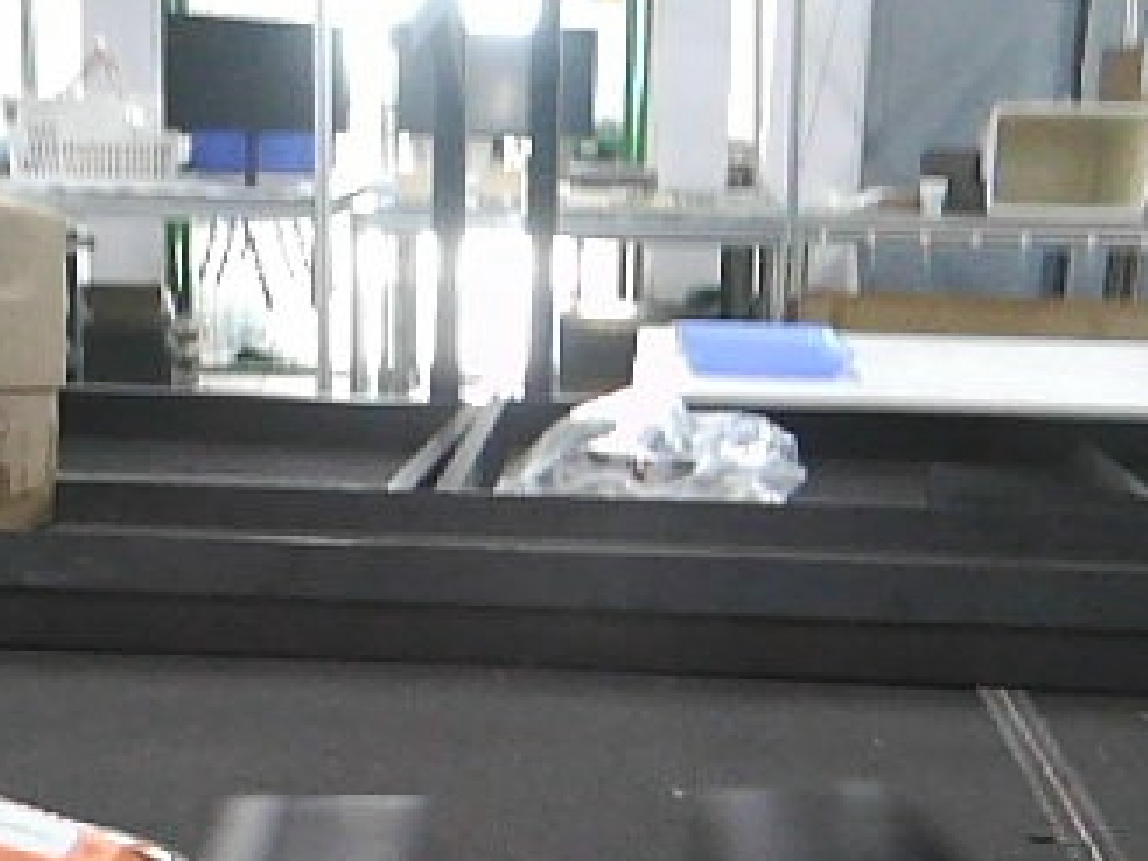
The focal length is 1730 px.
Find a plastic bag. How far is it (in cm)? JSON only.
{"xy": [631, 442], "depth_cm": 180.7}
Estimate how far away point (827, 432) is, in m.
2.057
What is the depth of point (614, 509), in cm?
132.9
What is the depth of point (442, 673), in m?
1.068
